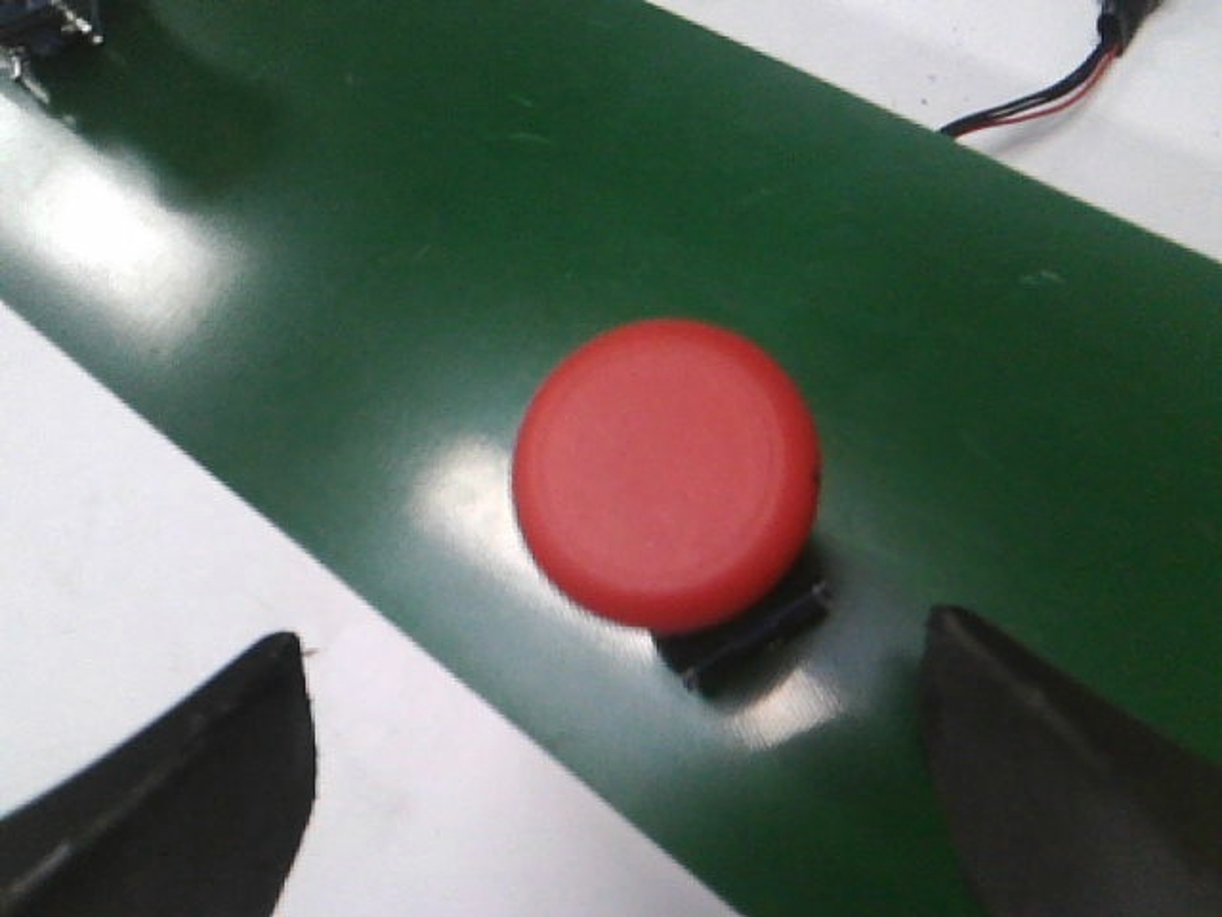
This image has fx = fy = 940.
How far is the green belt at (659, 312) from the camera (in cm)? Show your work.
True size ≈ 14.9 cm
Edges: (484, 694), (775, 63)
Size in pixels = √((775 − 484)² + (694 − 63)²) = 695 px
Depth = focal length × true size ÷ size in pixels = 940 × 14.9 ÷ 695 = 20.2 cm
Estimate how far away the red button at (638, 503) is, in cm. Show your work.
True size ≈ 3.8 cm
Edges: (557, 584), (778, 364)
Size in pixels = √((778 − 557)² + (584 − 364)²) = 312 px
Depth = focal length × true size ÷ size in pixels = 940 × 3.8 ÷ 312 = 11.4 cm
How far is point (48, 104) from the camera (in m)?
0.25
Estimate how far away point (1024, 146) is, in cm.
26.9
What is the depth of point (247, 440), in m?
0.21
